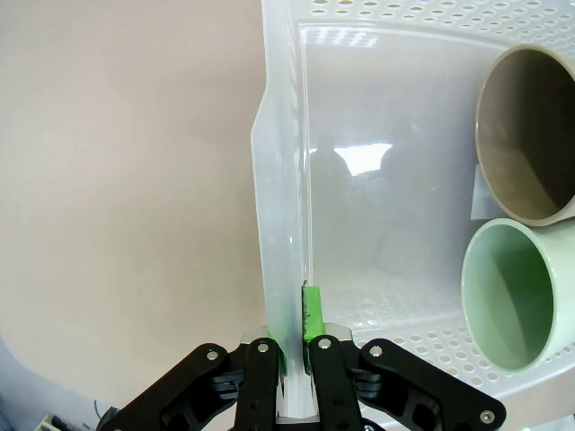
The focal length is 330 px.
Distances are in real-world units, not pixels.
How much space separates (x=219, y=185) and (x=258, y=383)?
0.15 meters

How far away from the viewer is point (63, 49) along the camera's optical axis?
7.74 inches

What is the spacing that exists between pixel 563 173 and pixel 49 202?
411mm

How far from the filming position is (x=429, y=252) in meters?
0.22

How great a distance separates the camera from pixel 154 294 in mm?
258

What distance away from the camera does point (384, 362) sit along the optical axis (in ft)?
0.30

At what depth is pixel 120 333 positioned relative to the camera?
281 millimetres

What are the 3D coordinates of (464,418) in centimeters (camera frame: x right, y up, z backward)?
(4.7, -5.2, -6.5)

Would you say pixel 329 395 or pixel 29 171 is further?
pixel 29 171

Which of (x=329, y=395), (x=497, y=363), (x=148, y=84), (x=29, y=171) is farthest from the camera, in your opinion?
(x=29, y=171)

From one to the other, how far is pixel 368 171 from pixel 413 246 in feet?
0.20

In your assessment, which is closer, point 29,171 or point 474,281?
point 474,281

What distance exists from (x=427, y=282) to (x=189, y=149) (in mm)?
195

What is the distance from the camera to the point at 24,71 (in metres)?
0.20

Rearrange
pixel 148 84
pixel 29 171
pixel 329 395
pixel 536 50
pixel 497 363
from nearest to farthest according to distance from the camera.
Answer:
pixel 329 395
pixel 536 50
pixel 497 363
pixel 148 84
pixel 29 171

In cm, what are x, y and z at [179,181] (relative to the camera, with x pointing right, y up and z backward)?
(-7.7, 2.7, -22.2)

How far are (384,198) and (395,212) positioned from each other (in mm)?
12

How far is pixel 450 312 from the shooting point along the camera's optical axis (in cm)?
22.8

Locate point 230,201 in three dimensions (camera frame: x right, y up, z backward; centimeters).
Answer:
(-3.9, 1.3, -22.2)

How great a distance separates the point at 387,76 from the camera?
177 millimetres

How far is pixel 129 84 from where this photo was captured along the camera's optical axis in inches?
7.96

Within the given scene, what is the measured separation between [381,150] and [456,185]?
0.06m

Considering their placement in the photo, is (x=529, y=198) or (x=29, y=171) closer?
(x=529, y=198)
